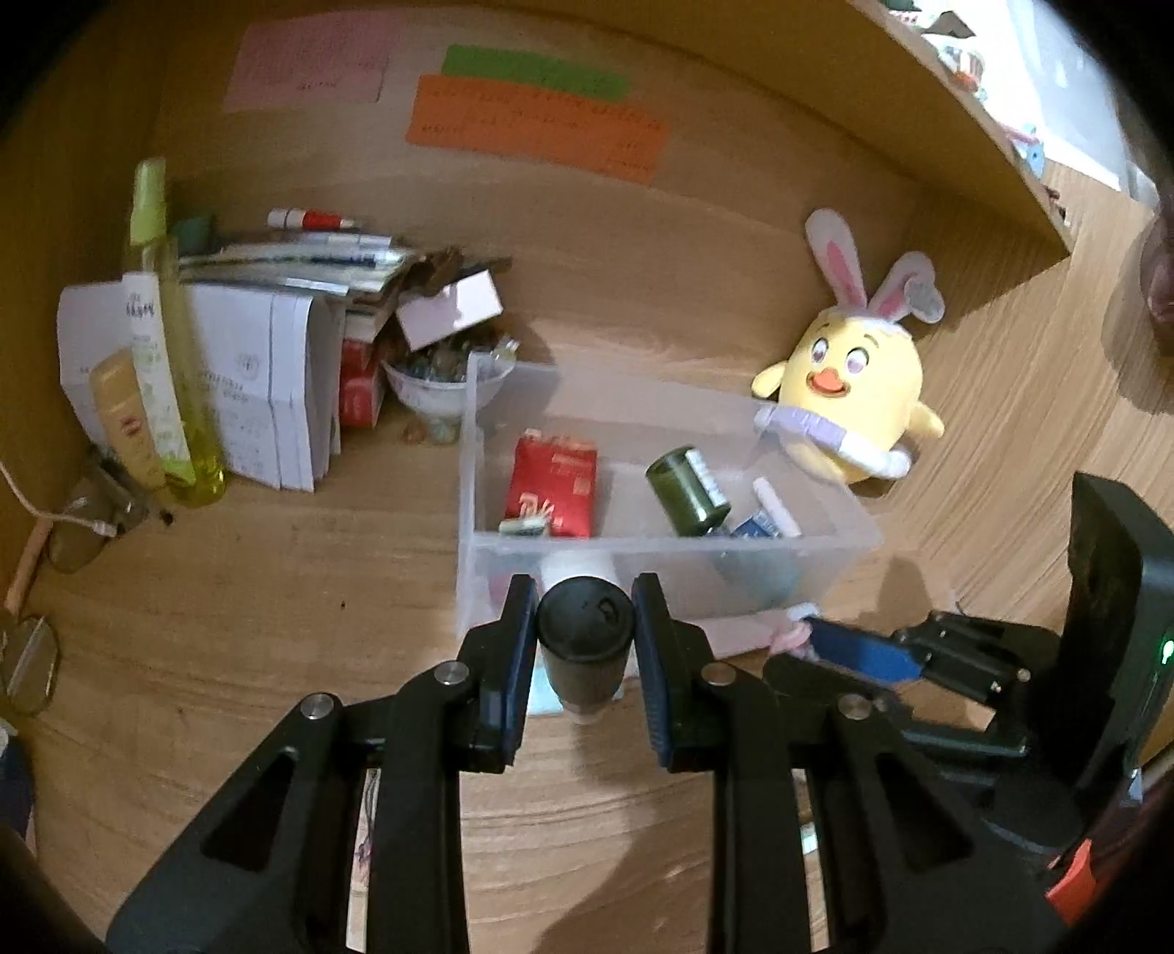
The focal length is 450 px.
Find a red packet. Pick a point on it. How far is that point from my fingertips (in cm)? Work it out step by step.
Where the fingertips would meet: pixel (585, 593), depth ≈ 13.1 cm
Red packet: pixel (552, 478), depth ≈ 28.9 cm
Ahead = object depth − fingertip depth = 28.9 − 13.1 = 15.8 cm
Right of the fingertips ≈ -2.2 cm
Down from the fingertips ≈ -3.3 cm
Straight-line distance = √(ahead² + right² + down²) = √(15.8² + (-2.2)² + (-3.3)²) = 16.3 cm
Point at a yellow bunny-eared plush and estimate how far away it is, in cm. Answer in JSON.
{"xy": [853, 369], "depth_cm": 35.4}
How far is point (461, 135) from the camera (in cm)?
26.7
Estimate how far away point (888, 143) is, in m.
0.264
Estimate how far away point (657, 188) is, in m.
0.329
